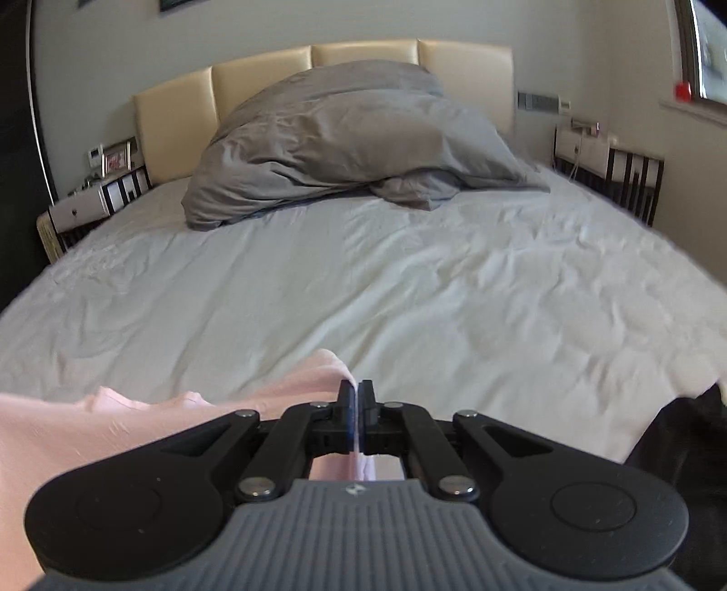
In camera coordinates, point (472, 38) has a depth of 1.21m.
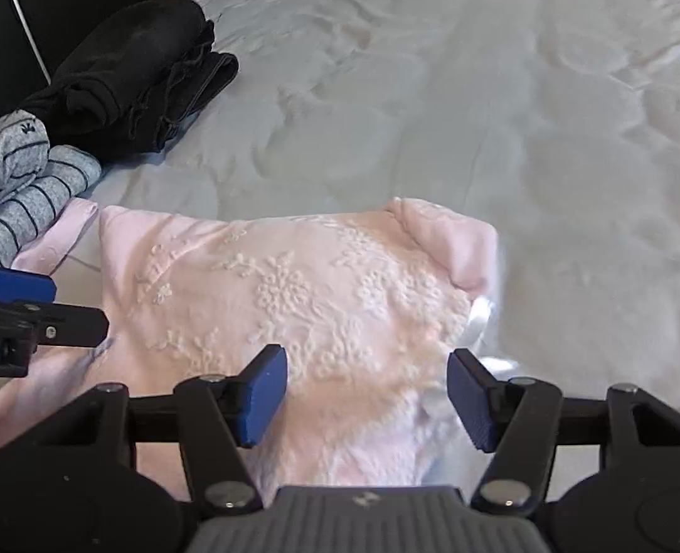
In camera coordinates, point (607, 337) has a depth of 0.24m.
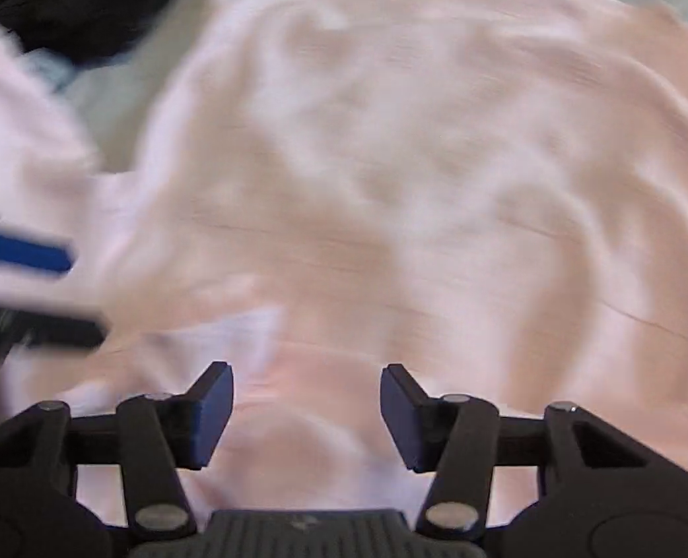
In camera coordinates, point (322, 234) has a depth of 0.28m.
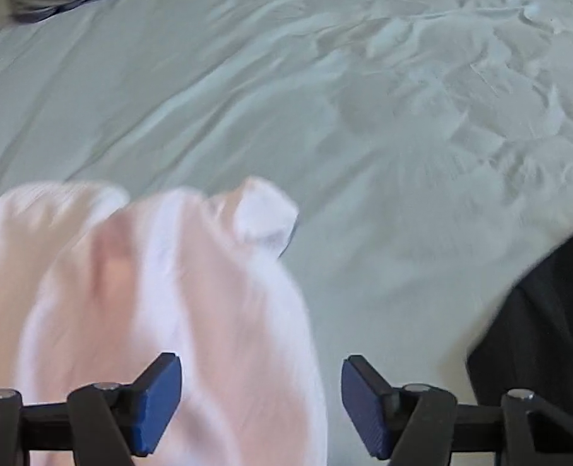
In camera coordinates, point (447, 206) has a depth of 0.33m.
